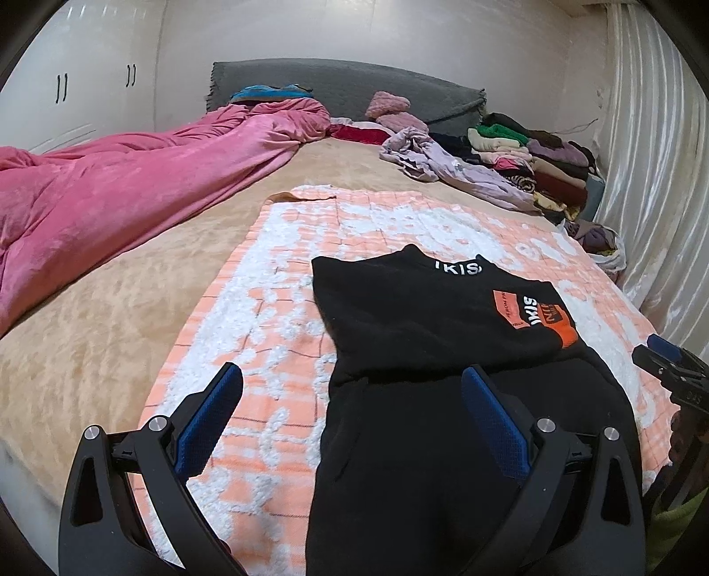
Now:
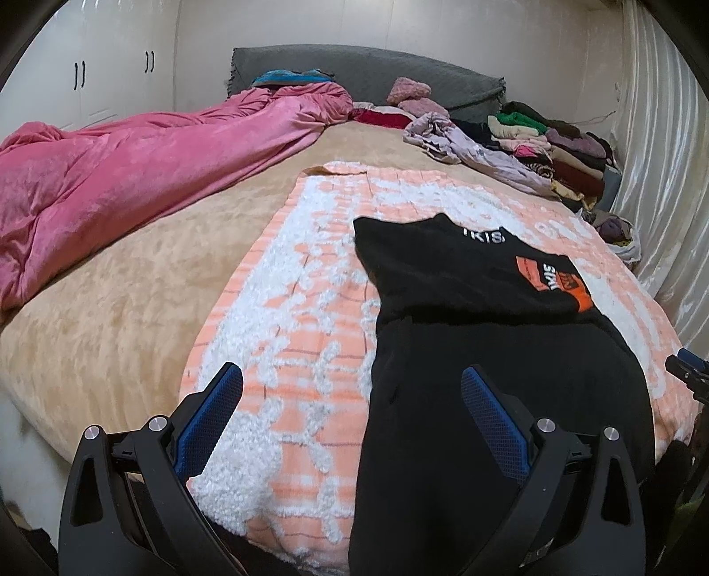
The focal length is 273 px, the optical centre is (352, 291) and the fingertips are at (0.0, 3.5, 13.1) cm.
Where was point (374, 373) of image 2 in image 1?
[323, 445]
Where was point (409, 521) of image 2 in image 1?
out of view
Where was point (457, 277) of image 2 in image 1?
[422, 326]
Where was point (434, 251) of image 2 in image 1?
[397, 296]
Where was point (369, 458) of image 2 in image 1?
[317, 529]
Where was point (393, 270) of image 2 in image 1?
[348, 322]
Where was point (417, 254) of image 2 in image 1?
[378, 300]
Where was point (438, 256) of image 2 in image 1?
[402, 301]
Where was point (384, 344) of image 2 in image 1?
[334, 414]
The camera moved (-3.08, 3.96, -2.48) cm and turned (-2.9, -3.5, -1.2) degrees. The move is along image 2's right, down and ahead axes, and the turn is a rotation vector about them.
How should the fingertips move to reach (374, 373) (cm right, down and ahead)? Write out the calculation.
Match in image 1: (323, 445)
Lens distortion: too large to triangulate
Estimated depth ~ 20.6 cm
Right of the camera ~ 1.7 cm
Down from the camera ~ 6.4 cm
From the fingertips = (right, down, depth) - fingertips = (1.7, 6.4, 20.6) - (0.0, 3.5, 13.1) = (1.7, 2.9, 7.5) cm
Would the fingertips close on that exact spot? no
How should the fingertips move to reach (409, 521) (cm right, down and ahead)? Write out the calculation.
Match in image 1: out of view, so can't triangulate
Estimated depth ~ 12.9 cm
Right of the camera ~ 3.8 cm
Down from the camera ~ 15.2 cm
From the fingertips = (right, down, depth) - fingertips = (3.8, 15.2, 12.9) - (0.0, 3.5, 13.1) = (3.8, 11.7, -0.2) cm
Would the fingertips close on that exact spot? no
